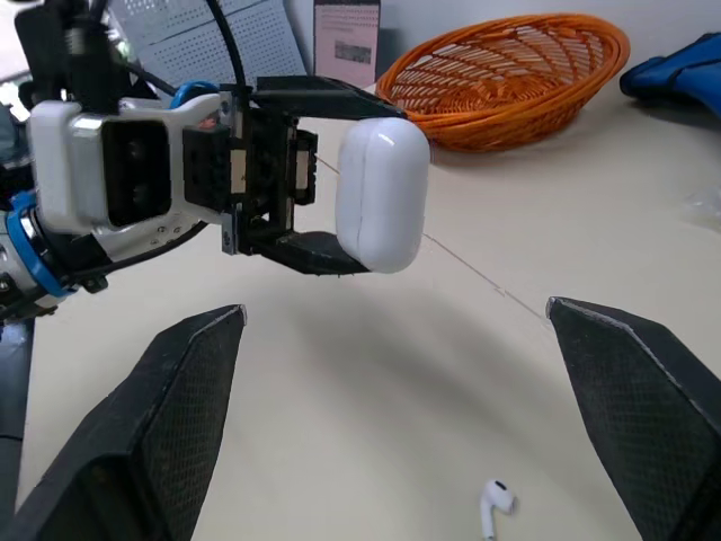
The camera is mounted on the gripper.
Verify: the spot at (x=510, y=301) has smaller depth from the camera than the spot at (x=184, y=513). no
How far do you reckon the spot at (x=513, y=275) is from the spot at (x=510, y=301) (inches)? approximately 1.1 inches
Which lies at the greater depth: the spot at (x=196, y=100) or the spot at (x=180, y=481)? the spot at (x=196, y=100)
What's the camera depth reading for the spot at (x=513, y=275) (inches)? approximately 14.4 inches
The spot at (x=61, y=228) — depth (inches)? approximately 6.7 inches
What distance separates the spot at (x=460, y=328) from the camera (inches)? approximately 13.3 inches
